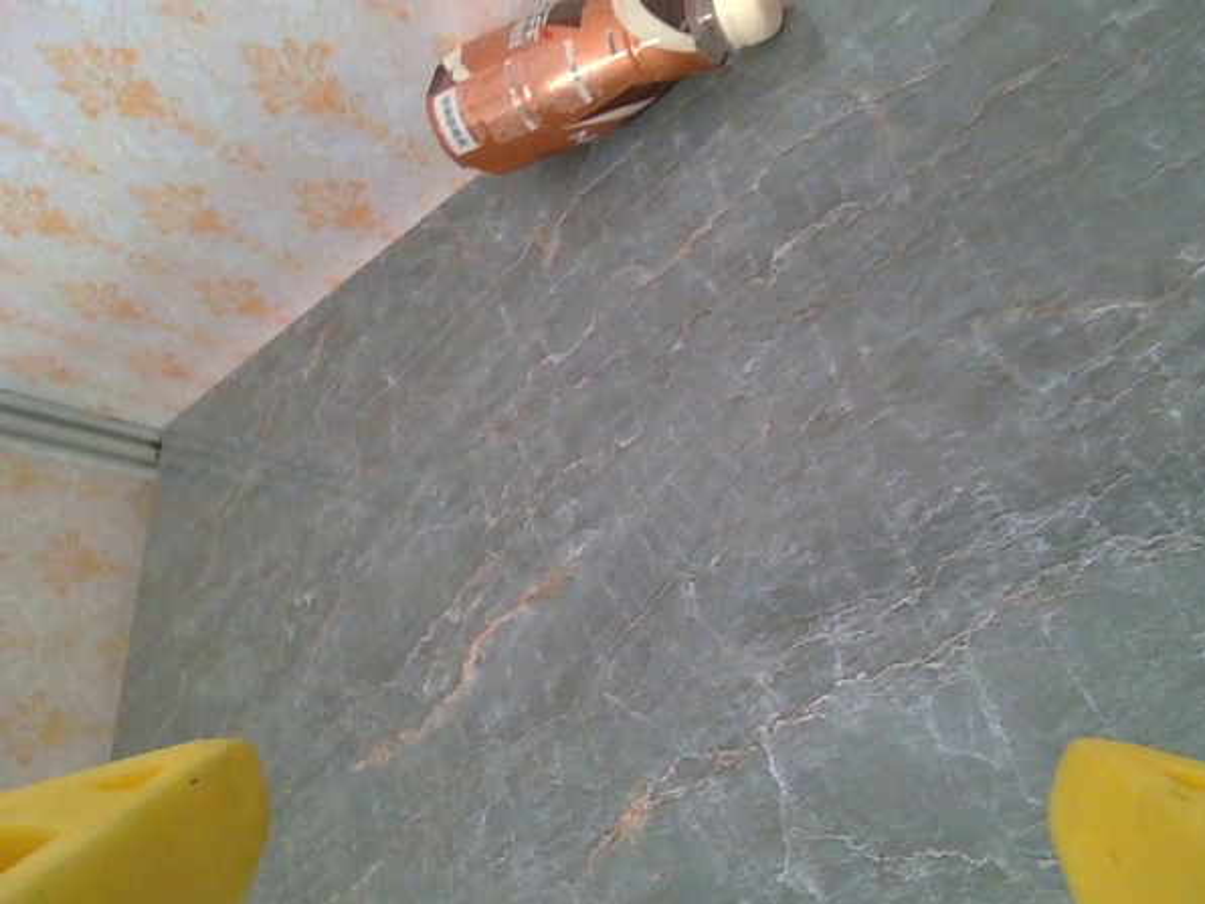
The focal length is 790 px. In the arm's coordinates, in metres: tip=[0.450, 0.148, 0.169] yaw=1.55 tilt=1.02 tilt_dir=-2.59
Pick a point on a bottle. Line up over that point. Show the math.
Bottle: at (550, 81)
Spot straight below the gripper: (1044, 768)
Gap right in the picture ≈ -0.139 m
Gap up in the picture ≈ 0.274 m
Picture right, in the arm's axes = (cos(yaw), sin(yaw)) = (cos(1.55), sin(1.55)) = (0.021, 1.000)
Picture up, in the arm's axes = (-sin(yaw), cos(yaw)) = (-1.000, 0.021)
Move = gap right · picture right + gap up · picture up = -0.139 · (0.021, 1.000) + 0.274 · (-1.000, 0.021) = (-0.277, -0.133) m
Target = tip + move = (0.450, 0.148) + (-0.277, -0.133) = (0.173, 0.015) m
Length of the move = √((-0.277)² + (-0.133)²) = 0.307 m
Already lined up (within 0.02 m)? 0.307 ≥ 0.02, so no
